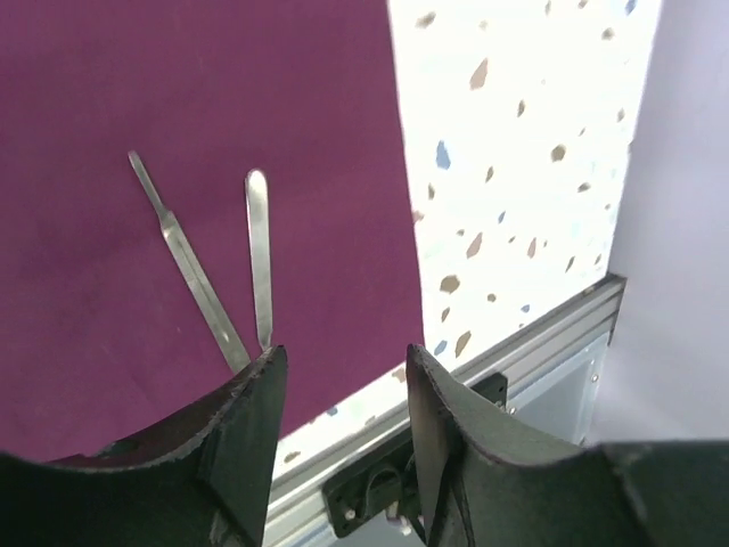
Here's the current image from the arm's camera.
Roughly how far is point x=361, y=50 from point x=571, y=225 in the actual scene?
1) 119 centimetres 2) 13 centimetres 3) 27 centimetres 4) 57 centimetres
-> 3) 27 centimetres
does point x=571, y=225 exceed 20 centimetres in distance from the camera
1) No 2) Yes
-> 2) Yes
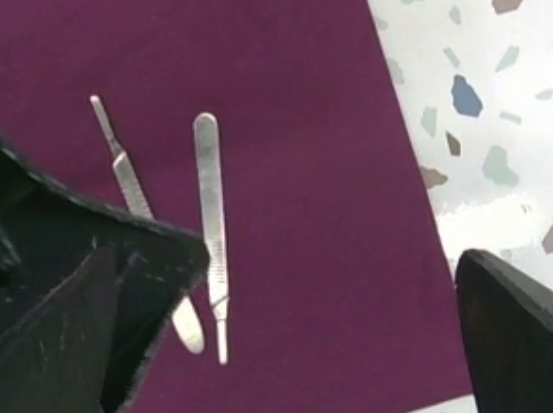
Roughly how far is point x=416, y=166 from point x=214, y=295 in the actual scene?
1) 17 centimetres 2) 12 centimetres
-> 2) 12 centimetres
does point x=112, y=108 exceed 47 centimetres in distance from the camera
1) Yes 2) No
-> 2) No
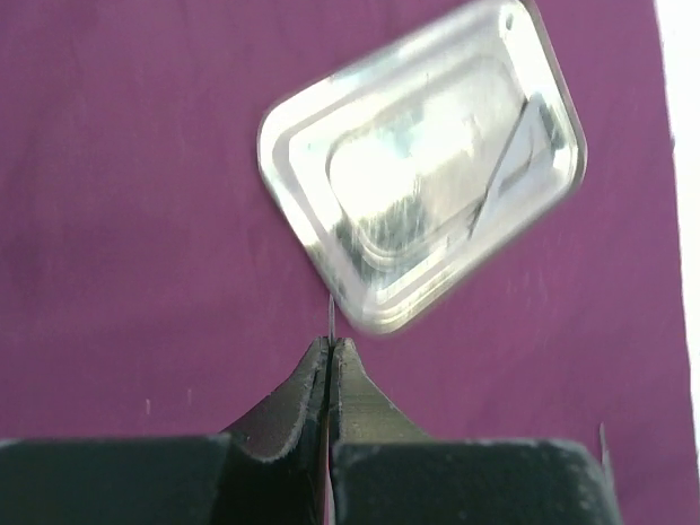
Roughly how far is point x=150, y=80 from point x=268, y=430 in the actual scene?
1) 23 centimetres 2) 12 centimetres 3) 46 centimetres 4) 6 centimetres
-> 1) 23 centimetres
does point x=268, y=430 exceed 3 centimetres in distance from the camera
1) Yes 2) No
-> 1) Yes
